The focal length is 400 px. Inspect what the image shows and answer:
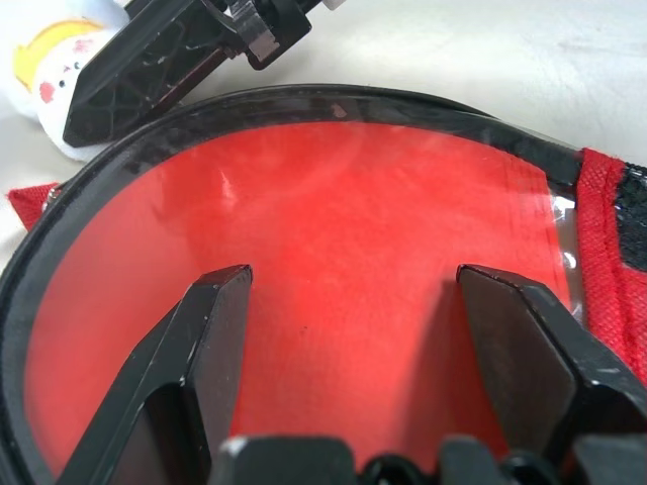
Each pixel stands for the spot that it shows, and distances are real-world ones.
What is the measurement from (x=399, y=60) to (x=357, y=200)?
101mm

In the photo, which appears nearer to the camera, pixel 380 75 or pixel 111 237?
pixel 111 237

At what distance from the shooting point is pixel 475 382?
93 millimetres

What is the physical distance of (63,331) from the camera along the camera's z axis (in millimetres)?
103

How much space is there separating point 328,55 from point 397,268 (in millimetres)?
130

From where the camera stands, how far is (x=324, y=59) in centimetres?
19.0

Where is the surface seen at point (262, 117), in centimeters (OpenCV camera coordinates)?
(-2.1, -4.6, 14.2)

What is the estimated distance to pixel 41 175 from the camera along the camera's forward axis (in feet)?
0.512

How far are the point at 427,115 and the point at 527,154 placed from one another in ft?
0.116

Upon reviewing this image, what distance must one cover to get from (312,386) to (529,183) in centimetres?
8.9

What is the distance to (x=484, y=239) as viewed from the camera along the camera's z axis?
114 millimetres

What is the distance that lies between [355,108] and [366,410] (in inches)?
3.96

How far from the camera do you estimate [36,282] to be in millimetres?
109

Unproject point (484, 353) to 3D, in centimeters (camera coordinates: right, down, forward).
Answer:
(3.5, 2.3, 8.6)

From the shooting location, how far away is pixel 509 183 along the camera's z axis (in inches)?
4.85

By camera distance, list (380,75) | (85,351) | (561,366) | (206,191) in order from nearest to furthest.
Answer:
(561,366) → (85,351) → (206,191) → (380,75)

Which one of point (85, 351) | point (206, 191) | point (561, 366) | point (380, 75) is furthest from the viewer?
point (380, 75)

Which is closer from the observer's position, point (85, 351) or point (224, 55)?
point (85, 351)

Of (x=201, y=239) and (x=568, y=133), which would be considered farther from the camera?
(x=568, y=133)

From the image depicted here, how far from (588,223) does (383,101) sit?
7.7 cm

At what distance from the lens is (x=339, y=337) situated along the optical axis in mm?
102

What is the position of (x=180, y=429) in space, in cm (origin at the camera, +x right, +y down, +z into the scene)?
(-2.2, 2.9, 6.2)

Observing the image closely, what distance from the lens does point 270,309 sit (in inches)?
4.23
